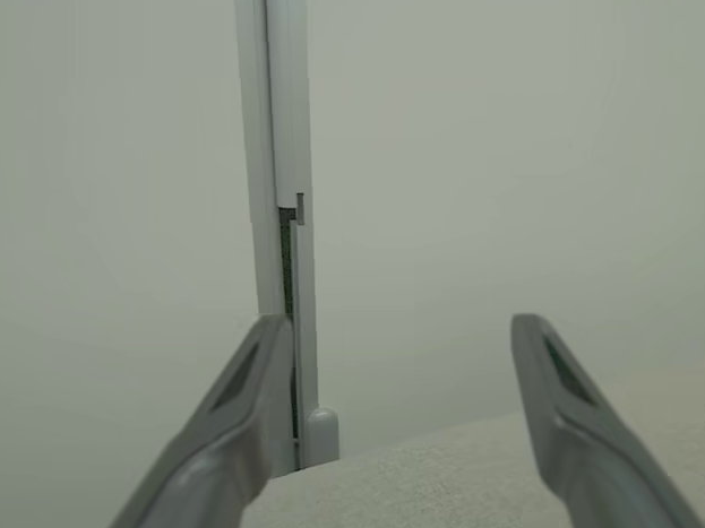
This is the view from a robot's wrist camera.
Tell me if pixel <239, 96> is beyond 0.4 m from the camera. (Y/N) Y
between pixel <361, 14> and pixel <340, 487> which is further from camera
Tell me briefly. As for pixel <361, 14> and pixel <340, 487>, the farther away is pixel <361, 14>.
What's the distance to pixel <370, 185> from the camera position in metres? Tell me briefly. Seen from the camera, pixel <370, 185> lies at a depth of 0.632 m.
